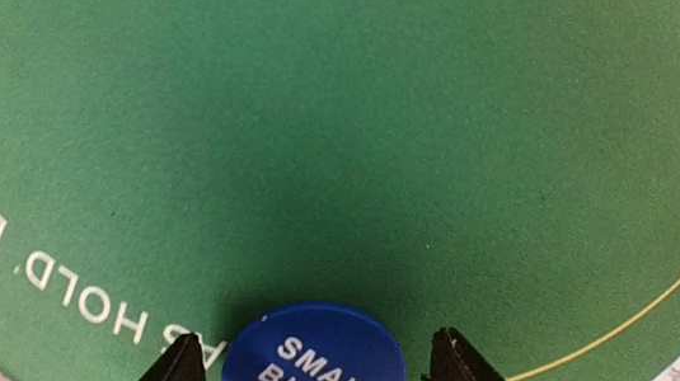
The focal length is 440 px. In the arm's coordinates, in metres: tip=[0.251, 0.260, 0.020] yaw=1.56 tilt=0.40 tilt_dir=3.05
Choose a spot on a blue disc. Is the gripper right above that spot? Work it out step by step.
Blue disc: pixel (314, 372)
Where the gripper would land: (317, 345)
Gap right in the picture ≈ -0.001 m
Gap up in the picture ≈ -0.008 m
Picture right, in the arm's axes = (cos(yaw), sin(yaw)) = (cos(1.56), sin(1.56)) = (0.011, 1.000)
Picture up, in the arm's axes = (-sin(yaw), cos(yaw)) = (-1.000, 0.011)
Move = gap right × picture right + gap up × picture up = -0.001 × (0.011, 1.000) + (-0.008) × (-1.000, 0.011) = (0.008, -0.001) m
Target = tip + move = (0.251, 0.260) + (0.008, -0.001) = (0.259, 0.259) m
Length of the move = √(0.008² + (-0.001)²) = 0.008 m
Lined up (within 0.02 m)? 0.008 < 0.02, so yes
